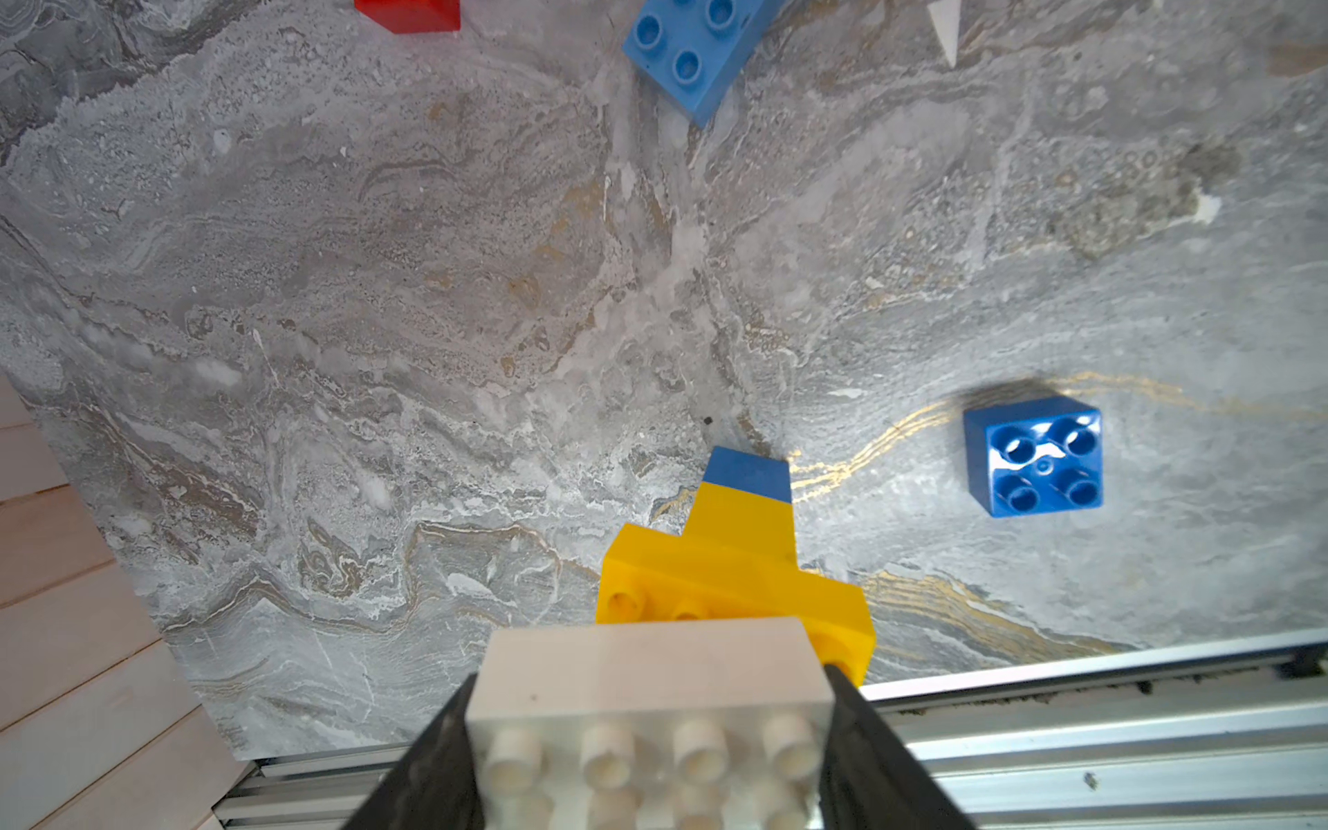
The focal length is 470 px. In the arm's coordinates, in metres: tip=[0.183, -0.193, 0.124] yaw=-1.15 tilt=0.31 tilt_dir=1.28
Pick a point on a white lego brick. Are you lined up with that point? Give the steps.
White lego brick: at (647, 724)
Where the gripper would land: (670, 626)
Gap right in the picture ≈ 0.005 m, after correcting for the viewing angle (in raw pixels, the point is left of the landing spot)
Gap up in the picture ≈ 0.013 m, after correcting for the viewing angle (in raw pixels, the point is below the landing spot)
Picture right, in the arm's axes = (cos(yaw), sin(yaw)) = (cos(-1.15), sin(-1.15)) = (0.408, -0.913)
Picture up, in the arm's axes = (-sin(yaw), cos(yaw)) = (0.913, 0.408)
Move = gap right * picture right + gap up * picture up = 0.005 * (0.408, -0.913) + 0.013 * (0.913, 0.408) = (0.014, 0.001) m
Target = tip + move = (0.183, -0.193) + (0.014, 0.001) = (0.197, -0.192) m
Length of the move = sqrt(0.014^2 + 0.001^2) = 0.014 m
Lined up (within 0.02 m)? 0.014 < 0.02, so yes
